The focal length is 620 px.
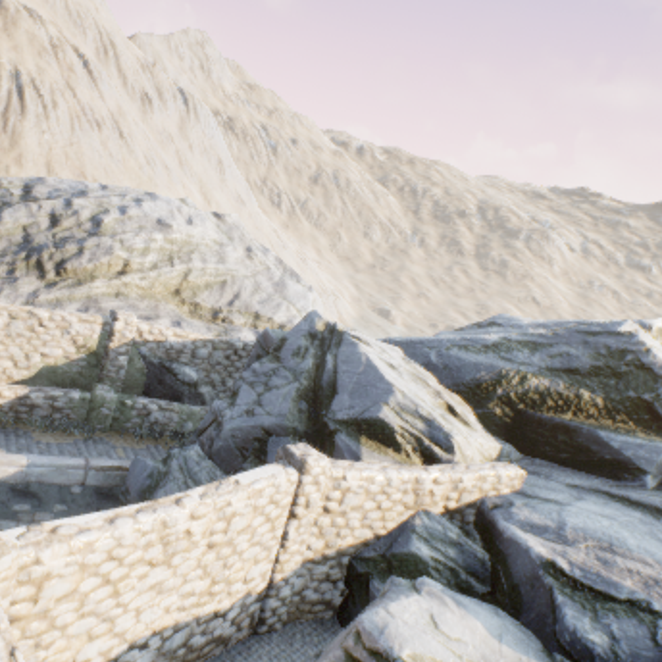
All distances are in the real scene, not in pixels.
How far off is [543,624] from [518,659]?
1527 millimetres

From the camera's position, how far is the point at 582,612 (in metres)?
9.91

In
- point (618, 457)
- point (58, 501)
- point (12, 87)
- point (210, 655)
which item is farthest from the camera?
point (12, 87)

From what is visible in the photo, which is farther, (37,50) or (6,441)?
(37,50)

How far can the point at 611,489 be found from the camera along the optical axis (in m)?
15.0

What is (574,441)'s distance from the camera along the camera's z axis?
1655 centimetres

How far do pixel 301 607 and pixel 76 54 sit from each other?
67.8 meters

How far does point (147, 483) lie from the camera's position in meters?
13.8

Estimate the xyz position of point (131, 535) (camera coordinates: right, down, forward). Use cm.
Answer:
(-244, 246, 722)

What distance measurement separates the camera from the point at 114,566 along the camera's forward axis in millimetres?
7129

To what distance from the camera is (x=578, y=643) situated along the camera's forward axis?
9554 mm

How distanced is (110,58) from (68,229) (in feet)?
200

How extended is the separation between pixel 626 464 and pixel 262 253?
59.8ft

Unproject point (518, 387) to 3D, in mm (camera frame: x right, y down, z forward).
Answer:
(4782, 1453, 17622)

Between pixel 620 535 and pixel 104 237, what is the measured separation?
18721 millimetres

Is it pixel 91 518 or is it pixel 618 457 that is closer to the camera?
pixel 91 518

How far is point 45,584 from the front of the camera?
20.4ft

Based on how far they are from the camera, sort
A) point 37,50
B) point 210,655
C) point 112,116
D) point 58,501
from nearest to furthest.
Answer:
point 210,655 → point 58,501 → point 37,50 → point 112,116

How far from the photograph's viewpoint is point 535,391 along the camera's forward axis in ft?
58.0

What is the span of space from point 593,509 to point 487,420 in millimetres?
4055

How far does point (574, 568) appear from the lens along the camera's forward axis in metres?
10.5

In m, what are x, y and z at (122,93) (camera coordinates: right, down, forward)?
(-25.80, -29.26, 71.03)
